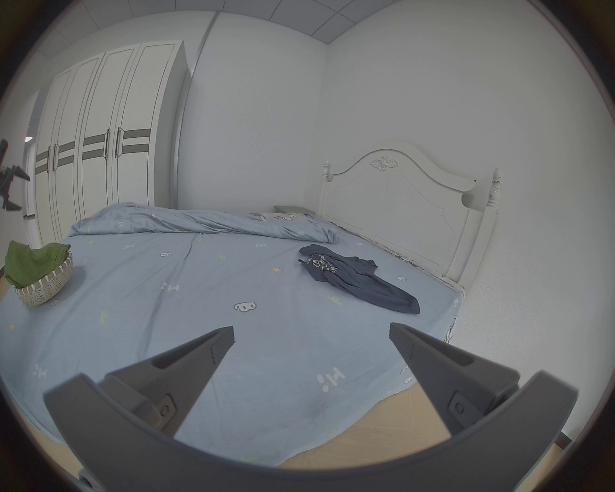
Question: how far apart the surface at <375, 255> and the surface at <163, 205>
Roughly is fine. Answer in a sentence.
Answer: They're about 1802 mm apart.

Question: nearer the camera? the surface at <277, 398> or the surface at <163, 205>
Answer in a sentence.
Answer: It looks like the surface at <277, 398> is nearer.

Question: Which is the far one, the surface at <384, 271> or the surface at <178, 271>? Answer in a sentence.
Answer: It would be the surface at <384, 271>.

